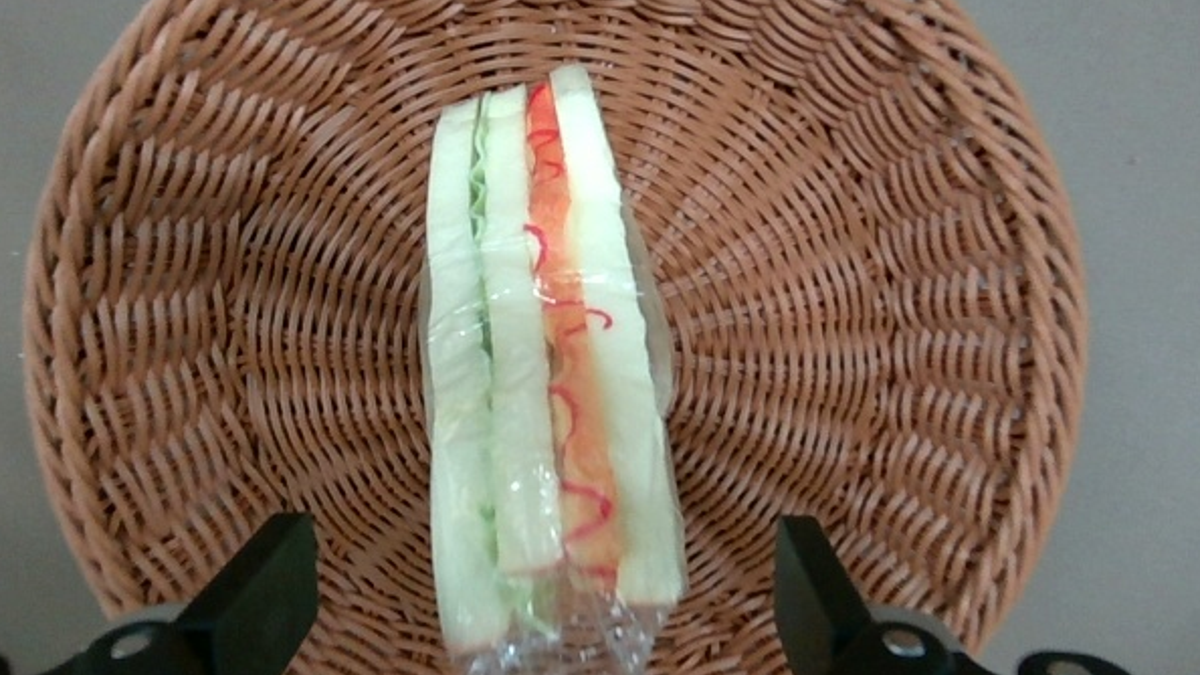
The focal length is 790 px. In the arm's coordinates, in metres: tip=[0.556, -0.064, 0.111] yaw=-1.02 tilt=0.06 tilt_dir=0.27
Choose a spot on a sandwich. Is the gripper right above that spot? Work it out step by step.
Sandwich: pixel (548, 411)
Going straight down, the gripper lands at: (551, 528)
Gap right in the image ≈ 0.000 m
Gap up in the image ≈ 0.026 m
Image right, in the arm's axes = (cos(yaw), sin(yaw)) = (cos(-1.02), sin(-1.02)) = (0.523, -0.852)
Image up, in the arm's axes = (-sin(yaw), cos(yaw)) = (0.852, 0.523)
Move = gap right × image right + gap up × image up = 0.000 × (0.523, -0.852) + 0.026 × (0.852, 0.523) = (0.022, 0.014) m
Goal = tip + move = (0.556, -0.064) + (0.022, 0.014) = (0.578, -0.050) m
Length of the move = √(0.022² + 0.014²) = 0.026 m
Lined up (within 0.02 m)? 0.026 ≥ 0.02, so no
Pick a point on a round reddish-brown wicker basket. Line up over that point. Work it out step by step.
Round reddish-brown wicker basket: pixel (867, 186)
Going straight down, the gripper lands at: (551, 528)
Gap right in the image ≈ 0.097 m
Gap up in the image ≈ 0.070 m
Image right, in the arm's axes = (cos(yaw), sin(yaw)) = (cos(-1.02), sin(-1.02)) = (0.523, -0.852)
Image up, in the arm's axes = (-sin(yaw), cos(yaw)) = (0.852, 0.523)
Move = gap right × image right + gap up × image up = 0.097 × (0.523, -0.852) + 0.070 × (0.852, 0.523) = (0.110, -0.046) m
Goal = tip + move = (0.556, -0.064) + (0.110, -0.046) = (0.666, -0.110) m
Length of the move = √(0.110² + (-0.046)²) = 0.119 m
Already lined up (within 0.02 m)? 0.119 ≥ 0.02, so no
